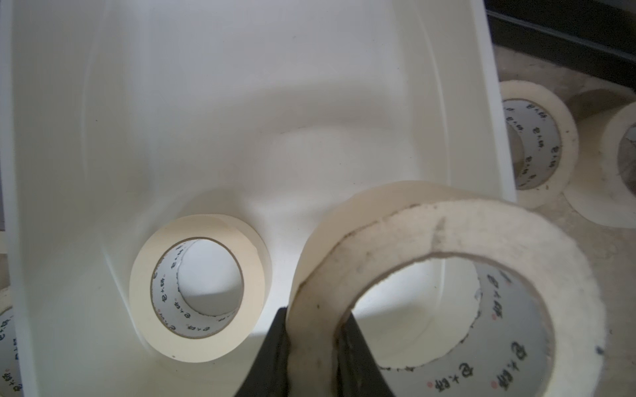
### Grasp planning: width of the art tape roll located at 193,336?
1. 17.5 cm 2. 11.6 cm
2. 11.6 cm

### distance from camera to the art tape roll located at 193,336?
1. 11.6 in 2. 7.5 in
2. 7.5 in

